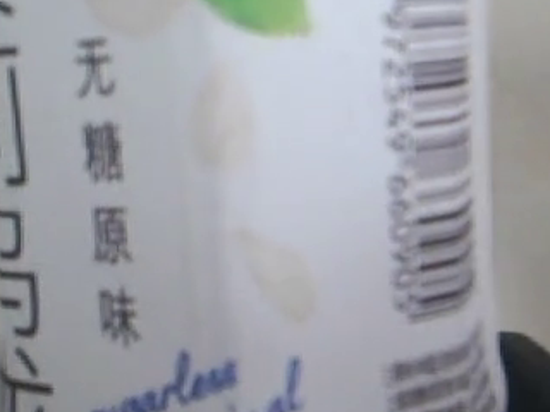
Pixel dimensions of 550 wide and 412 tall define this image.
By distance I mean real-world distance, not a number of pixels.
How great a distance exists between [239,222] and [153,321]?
0.47 inches

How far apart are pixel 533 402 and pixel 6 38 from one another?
71mm

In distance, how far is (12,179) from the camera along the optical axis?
79 millimetres

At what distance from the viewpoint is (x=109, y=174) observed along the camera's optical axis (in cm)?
7.6

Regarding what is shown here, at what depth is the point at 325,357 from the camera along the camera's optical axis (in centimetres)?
7.8

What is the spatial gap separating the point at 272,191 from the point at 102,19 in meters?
0.022

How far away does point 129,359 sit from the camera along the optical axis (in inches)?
3.04

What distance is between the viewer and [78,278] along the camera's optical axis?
7.8 cm

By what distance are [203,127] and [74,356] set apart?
0.080 feet

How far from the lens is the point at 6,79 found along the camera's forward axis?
78 mm

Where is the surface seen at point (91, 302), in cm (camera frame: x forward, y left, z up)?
(7.8, 1.7, -0.9)

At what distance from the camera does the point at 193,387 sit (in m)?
0.076

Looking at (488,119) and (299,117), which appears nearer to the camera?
(299,117)

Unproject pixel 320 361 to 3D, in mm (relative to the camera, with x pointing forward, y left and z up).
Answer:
(78, -4, -14)

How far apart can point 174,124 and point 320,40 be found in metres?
0.015

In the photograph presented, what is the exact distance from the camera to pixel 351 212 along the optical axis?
0.078 m

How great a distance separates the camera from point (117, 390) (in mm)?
78

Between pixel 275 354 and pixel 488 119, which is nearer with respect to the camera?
pixel 275 354

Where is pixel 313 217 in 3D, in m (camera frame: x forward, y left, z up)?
(0.076, -0.003, -0.001)

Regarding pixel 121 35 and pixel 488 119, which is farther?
pixel 488 119

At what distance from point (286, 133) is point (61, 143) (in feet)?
0.068
